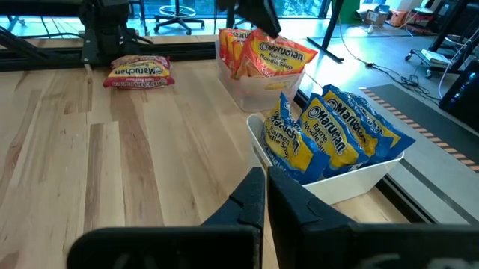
- Would you say the blue Maruchan packet @ (295, 155) or the red-and-yellow Maruchan noodle packet @ (140, 72) is farther from the camera?
- The red-and-yellow Maruchan noodle packet is deeper.
- What would the red-and-yellow Maruchan noodle packet @ (140, 72) measure tip to tip?
- I'd say 4.5 inches.
- If I drew a straight line from the red-and-yellow Maruchan noodle packet @ (140, 72) to the blue Maruchan packet @ (295, 155), how long would it be?
- Somewhere around 15.0 inches.
